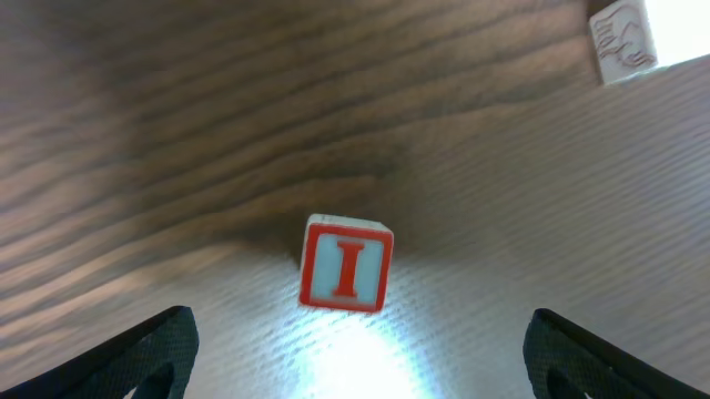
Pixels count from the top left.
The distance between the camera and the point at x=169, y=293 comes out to 14.8 centimeters.
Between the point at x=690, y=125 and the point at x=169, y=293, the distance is 24.7 centimeters.
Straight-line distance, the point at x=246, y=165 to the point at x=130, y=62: 6.1 centimeters.
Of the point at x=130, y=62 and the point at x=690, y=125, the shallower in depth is the point at x=130, y=62.
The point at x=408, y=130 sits 15.5 centimeters from the camera.
